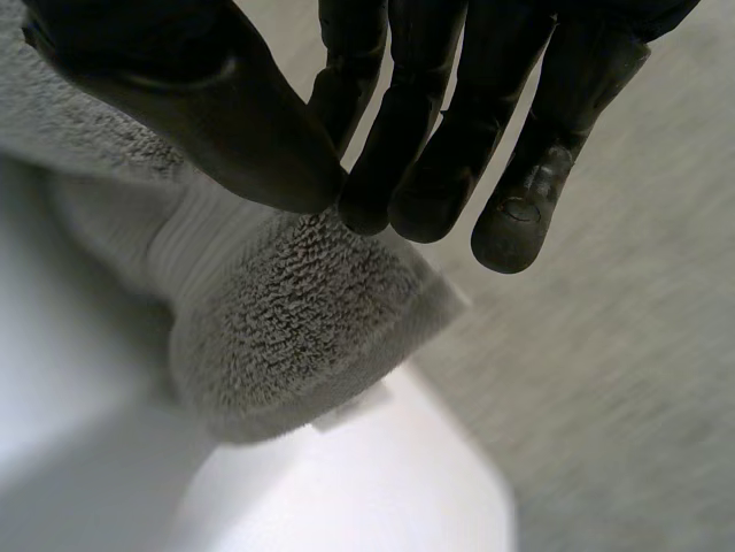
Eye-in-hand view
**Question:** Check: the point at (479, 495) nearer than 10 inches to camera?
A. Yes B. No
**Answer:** B

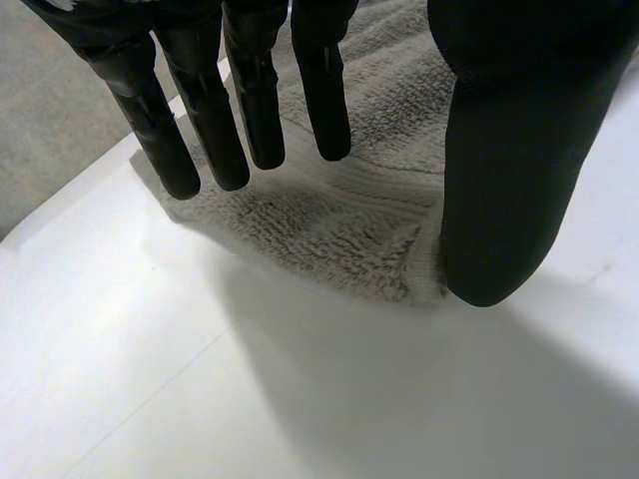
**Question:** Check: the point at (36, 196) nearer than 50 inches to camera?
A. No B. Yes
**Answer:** B

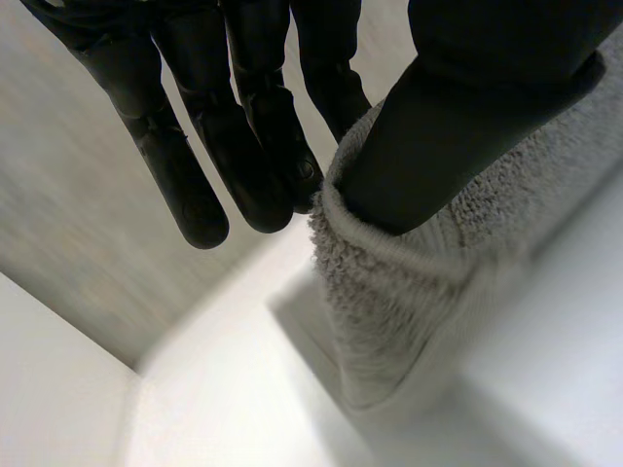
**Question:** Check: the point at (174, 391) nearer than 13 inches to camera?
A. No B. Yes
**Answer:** A

